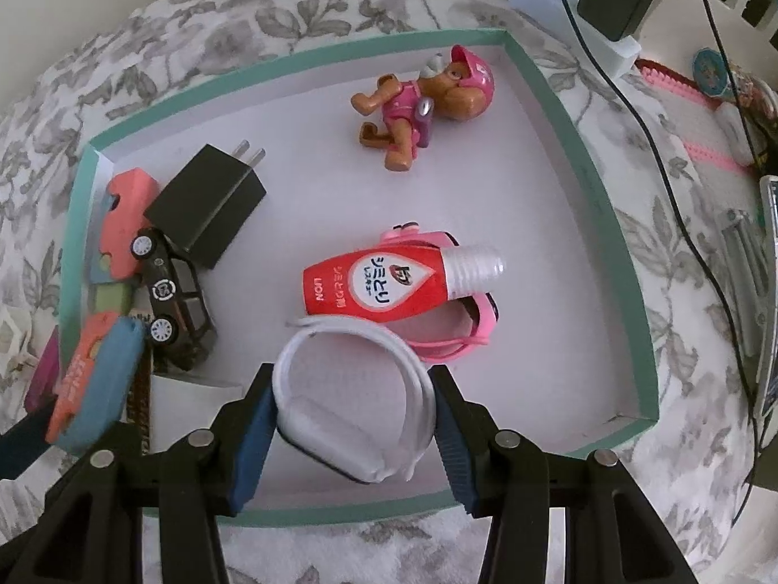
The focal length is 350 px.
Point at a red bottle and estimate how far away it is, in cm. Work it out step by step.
Position in the image: (379, 283)
Endpoints: (304, 298), (502, 262)
Size in the image = √((502 - 304)² + (298 - 262)²) = 201 px
Real size ≈ 7.3 cm
Distance from the camera = focal length · real size / size in the image = 350 · 7.3 / 201 = 12.7 cm
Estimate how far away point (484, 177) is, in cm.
16.7
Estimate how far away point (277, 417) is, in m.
0.105
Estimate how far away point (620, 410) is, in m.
0.128
